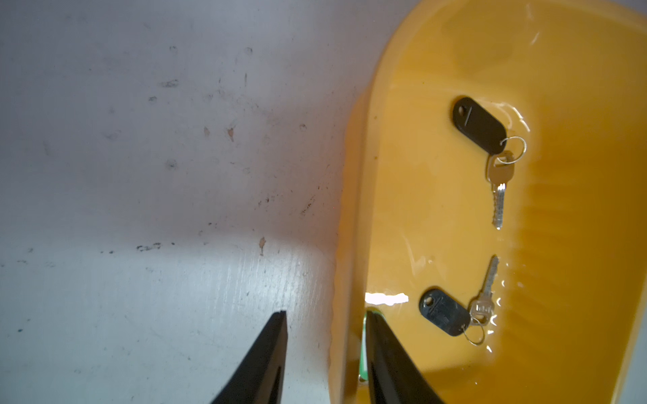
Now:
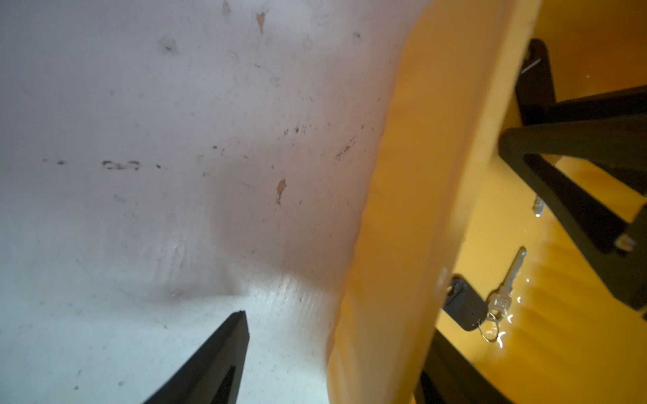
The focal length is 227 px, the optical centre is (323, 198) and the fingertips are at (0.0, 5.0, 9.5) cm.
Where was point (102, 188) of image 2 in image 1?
[137, 264]
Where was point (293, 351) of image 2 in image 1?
[292, 370]
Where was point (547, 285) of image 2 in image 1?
[522, 287]
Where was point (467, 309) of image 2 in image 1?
[449, 317]
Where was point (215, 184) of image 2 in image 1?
[213, 249]
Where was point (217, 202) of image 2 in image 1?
[216, 261]
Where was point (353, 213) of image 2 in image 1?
[323, 253]
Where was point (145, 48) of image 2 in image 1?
[156, 169]
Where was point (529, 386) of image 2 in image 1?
[520, 383]
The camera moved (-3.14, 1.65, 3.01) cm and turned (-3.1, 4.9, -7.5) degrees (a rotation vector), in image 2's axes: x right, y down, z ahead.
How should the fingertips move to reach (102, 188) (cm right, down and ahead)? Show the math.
Match in image 1: (137, 264)
Lens distortion: small, but non-square pixels can throw off triangulation
Depth by eye ~ 8.5 cm
Right of the camera = (x - centre x) * depth / focal length = (102 - 323) * 8.5 / 227 = -8.3 cm
Down from the camera = (y - centre y) * depth / focal length = (188 - 198) * 8.5 / 227 = -0.4 cm
Offset = (right, down, depth) - fingertips = (-8.3, -0.4, 8.5) - (0.0, 5.0, 9.5) = (-8.3, -5.4, -1.0) cm
Would the fingertips close on that exact spot? no
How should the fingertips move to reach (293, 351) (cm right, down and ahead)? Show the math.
Match in image 1: (292, 370)
Lens distortion: small
Without the rotation = (292, 370) rotated by (3.1, -4.9, 7.5) degrees = (252, 348)
Disparity in x = 252 - 293 = -41 px
Pixels from centre = 252 - 323 = -71 px
Depth = (focal length * move right - pixels from centre * move ahead) / disparity = (227 * (-3.14) - (-71) * 3.01) / (-41) = (-712.78 - (-213.71)) / (-41) = -499.07 / (-41) = 12.2 cm
Right of the camera ~ -1.6 cm
Down from the camera ~ 7.7 cm
Offset = (right, down, depth) - fingertips = (-1.6, 7.7, 12.2) - (0.0, 5.0, 9.5) = (-1.6, 2.7, 2.7) cm
Would the fingertips close on that exact spot? no
